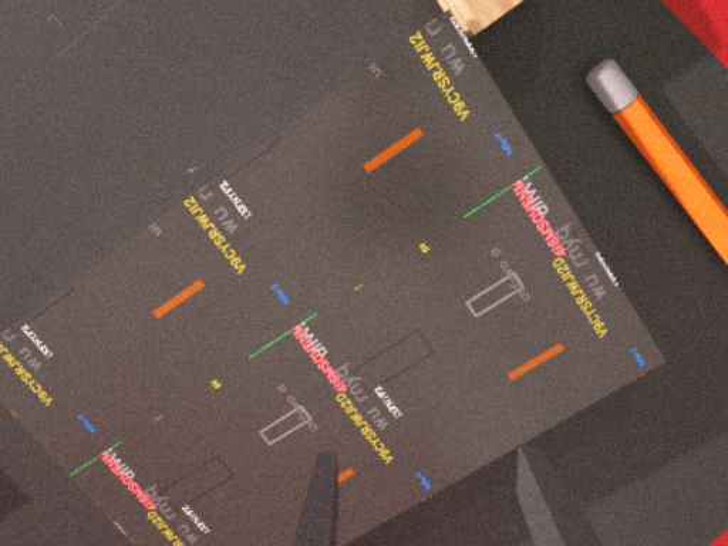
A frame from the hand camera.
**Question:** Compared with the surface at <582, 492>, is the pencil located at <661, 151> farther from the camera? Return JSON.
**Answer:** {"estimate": false}

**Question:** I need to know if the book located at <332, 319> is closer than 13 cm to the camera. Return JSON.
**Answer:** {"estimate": false}

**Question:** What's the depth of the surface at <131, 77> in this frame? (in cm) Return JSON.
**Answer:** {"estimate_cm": 20.4}

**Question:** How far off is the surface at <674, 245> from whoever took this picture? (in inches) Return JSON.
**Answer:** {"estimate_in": 8.5}

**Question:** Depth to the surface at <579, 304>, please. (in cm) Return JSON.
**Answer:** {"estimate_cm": 18.9}

